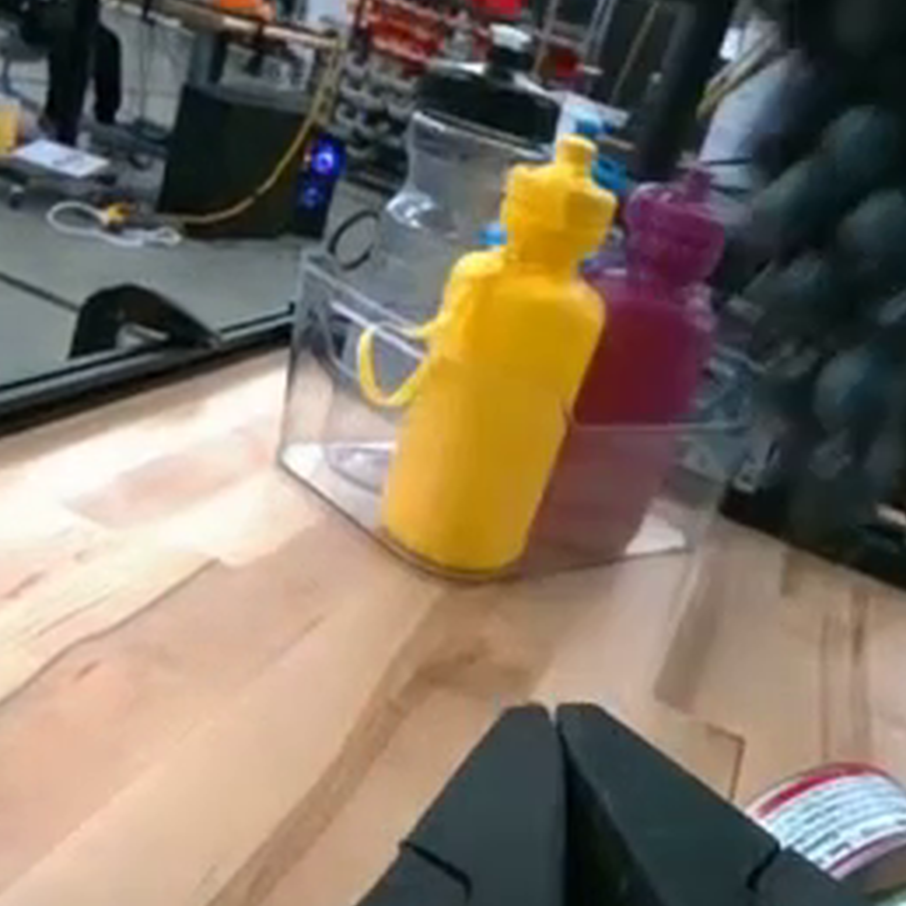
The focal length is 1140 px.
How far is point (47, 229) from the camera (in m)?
3.759
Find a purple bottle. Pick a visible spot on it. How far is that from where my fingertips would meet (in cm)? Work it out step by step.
Where the fingertips would meet: pixel (559, 747), depth ≈ 11.0 cm
Purple bottle: pixel (641, 379), depth ≈ 55.8 cm
Ahead = object depth - fingertip depth = 55.8 - 11.0 = 44.8 cm
Right of the fingertips ≈ 8.2 cm
Down from the fingertips ≈ -10.2 cm
Distance = sqrt(ahead^2 + right^2 + down^2) = sqrt(44.8^2 + 8.2^2 + (-10.2)^2) = 46.7 cm
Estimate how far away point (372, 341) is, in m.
0.518
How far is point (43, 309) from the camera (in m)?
3.079
